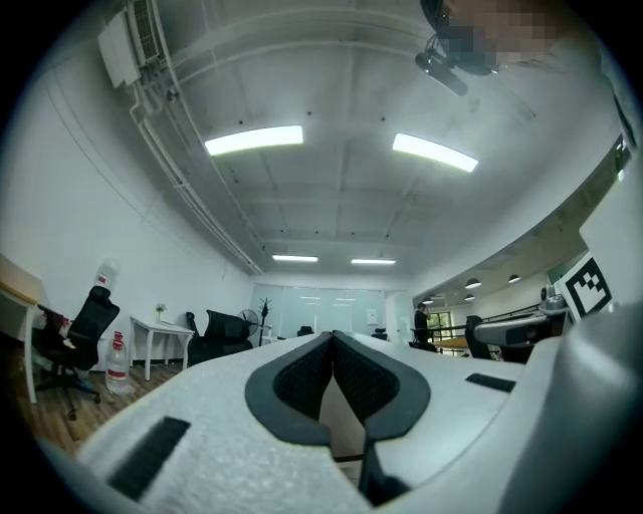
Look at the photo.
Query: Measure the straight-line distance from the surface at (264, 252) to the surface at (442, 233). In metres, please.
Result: Around 5.28 metres
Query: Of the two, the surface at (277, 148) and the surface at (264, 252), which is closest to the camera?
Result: The surface at (277, 148)
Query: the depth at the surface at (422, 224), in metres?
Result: Around 3.77 metres
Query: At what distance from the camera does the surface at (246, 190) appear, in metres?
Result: Around 3.02 metres
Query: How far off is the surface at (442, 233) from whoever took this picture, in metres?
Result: Around 3.37 metres
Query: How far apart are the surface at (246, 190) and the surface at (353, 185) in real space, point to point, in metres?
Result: Around 2.35 metres
